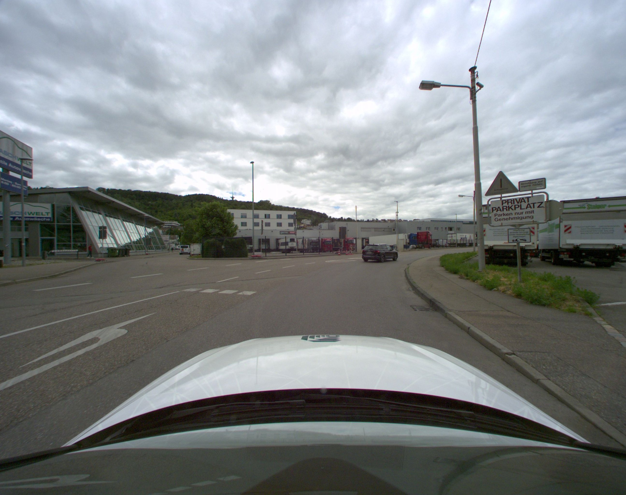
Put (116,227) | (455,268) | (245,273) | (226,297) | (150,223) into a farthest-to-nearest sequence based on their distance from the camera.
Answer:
(150,223)
(116,227)
(245,273)
(455,268)
(226,297)

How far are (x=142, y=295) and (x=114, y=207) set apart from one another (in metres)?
50.2

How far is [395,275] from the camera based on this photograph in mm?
12390

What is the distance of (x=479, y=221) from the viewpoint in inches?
384

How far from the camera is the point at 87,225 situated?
32531mm

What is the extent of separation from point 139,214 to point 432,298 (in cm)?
6355

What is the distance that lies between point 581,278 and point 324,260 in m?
15.9

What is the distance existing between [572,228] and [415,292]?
11.2m

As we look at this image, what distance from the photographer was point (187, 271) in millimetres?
13376

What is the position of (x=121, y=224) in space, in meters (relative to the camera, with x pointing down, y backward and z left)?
(-4.14, -44.97, 37.57)

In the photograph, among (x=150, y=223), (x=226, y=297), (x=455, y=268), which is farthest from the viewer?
(x=150, y=223)

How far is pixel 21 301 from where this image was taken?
20.5 feet

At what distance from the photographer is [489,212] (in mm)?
7541

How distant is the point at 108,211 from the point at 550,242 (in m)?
58.5

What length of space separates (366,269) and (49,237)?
40.6 meters

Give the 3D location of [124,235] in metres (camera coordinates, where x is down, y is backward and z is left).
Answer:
(-1.92, -43.88, 36.25)

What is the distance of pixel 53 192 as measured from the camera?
3004 centimetres

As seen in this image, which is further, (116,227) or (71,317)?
(116,227)

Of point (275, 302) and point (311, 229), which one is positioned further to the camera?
point (311, 229)

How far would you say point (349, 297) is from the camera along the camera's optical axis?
7.14m

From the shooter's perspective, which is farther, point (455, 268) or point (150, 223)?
point (150, 223)

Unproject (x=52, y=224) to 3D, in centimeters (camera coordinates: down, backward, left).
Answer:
(-272, -3025, 3423)

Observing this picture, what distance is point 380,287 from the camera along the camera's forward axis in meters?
8.88
